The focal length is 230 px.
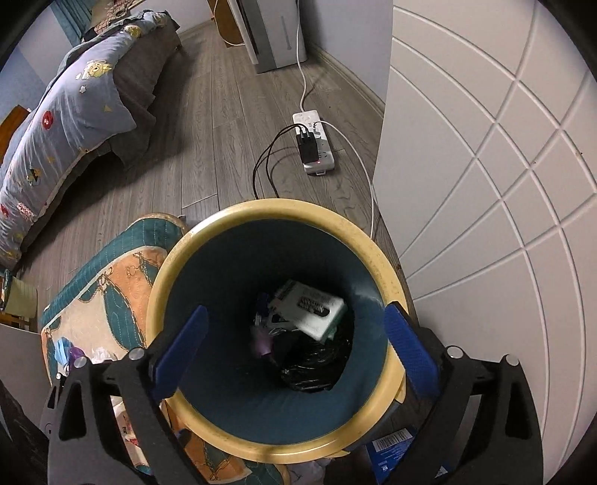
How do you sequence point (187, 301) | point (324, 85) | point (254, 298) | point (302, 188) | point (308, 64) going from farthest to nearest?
point (308, 64), point (324, 85), point (302, 188), point (254, 298), point (187, 301)

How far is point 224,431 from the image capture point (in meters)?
0.16

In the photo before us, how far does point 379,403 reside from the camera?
0.467 feet

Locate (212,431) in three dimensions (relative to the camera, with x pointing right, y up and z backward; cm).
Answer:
(-8.0, -18.0, -15.5)

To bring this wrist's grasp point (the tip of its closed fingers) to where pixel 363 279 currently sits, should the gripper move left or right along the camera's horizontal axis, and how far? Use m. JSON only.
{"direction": "right", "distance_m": 0.068}

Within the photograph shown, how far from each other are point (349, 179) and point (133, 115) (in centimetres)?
78.3

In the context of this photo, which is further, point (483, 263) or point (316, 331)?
point (316, 331)

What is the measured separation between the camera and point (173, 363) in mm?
71

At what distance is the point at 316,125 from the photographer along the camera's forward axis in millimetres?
565

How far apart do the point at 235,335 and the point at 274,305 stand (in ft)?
0.28

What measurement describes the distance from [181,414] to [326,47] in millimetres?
1083

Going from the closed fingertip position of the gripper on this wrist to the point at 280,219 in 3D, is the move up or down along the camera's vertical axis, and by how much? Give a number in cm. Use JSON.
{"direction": "up", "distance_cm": 6.1}

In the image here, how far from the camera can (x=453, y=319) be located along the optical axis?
24.8 centimetres

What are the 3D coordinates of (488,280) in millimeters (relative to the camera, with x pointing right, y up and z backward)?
(193, -37, -168)

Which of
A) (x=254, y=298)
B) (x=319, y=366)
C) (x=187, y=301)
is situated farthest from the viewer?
(x=254, y=298)

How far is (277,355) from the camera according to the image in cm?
35.9

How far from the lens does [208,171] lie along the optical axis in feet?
2.02

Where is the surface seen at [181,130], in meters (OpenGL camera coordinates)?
(-0.446, 0.445, -0.735)

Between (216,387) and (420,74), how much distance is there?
1.410ft

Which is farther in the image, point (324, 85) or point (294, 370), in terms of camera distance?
point (324, 85)

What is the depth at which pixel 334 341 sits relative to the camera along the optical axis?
1.124 ft

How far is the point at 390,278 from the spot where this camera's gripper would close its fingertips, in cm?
9.2

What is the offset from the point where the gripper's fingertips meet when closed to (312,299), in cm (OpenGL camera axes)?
(2.7, -5.4, -23.8)

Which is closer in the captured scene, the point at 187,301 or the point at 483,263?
the point at 483,263

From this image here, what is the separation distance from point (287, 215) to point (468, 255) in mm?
201

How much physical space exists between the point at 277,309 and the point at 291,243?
0.16 metres

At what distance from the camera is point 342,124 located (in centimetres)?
59.8
